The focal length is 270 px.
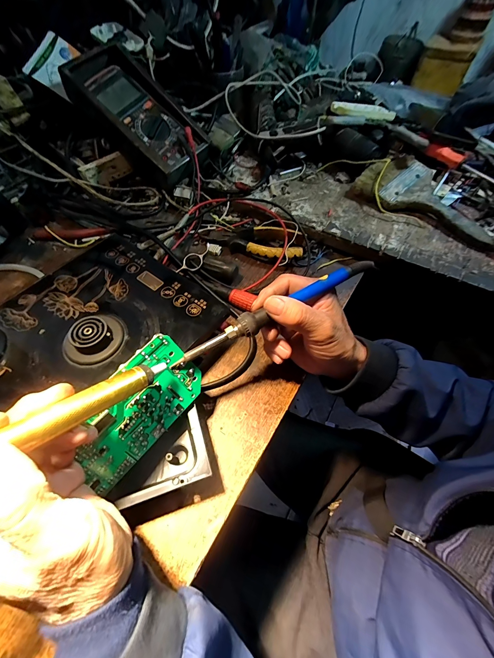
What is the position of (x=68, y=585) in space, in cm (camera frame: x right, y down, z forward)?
(-8.6, 12.4, 13.2)

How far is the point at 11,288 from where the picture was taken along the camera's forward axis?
367 mm

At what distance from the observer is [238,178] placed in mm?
467

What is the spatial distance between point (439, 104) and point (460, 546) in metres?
0.716

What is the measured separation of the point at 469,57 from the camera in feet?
1.772

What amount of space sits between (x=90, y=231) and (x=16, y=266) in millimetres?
110

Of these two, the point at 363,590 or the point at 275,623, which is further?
the point at 275,623

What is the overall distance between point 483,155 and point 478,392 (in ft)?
1.271

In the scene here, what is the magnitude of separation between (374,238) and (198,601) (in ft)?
1.418

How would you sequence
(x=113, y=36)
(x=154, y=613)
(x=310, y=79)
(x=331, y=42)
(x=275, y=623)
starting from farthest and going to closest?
(x=331, y=42), (x=310, y=79), (x=113, y=36), (x=275, y=623), (x=154, y=613)

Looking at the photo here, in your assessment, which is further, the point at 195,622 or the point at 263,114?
the point at 263,114

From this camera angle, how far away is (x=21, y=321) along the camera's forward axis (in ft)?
0.946

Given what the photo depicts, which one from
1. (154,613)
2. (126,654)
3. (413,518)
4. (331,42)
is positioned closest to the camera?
(126,654)

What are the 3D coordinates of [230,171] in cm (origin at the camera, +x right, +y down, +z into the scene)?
(-2.9, -27.2, 47.5)

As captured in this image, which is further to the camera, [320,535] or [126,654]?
[320,535]

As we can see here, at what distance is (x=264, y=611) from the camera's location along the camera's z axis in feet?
1.342

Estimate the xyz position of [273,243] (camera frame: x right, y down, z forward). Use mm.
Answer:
(40, -130, 420)

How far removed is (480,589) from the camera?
7.81 inches

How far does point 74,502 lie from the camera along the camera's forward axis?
0.474 feet

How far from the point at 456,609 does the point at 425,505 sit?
81 mm

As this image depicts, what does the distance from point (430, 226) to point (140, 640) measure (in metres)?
0.522

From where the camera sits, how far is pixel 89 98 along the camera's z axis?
1.319ft

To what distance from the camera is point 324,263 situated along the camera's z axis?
40.5cm
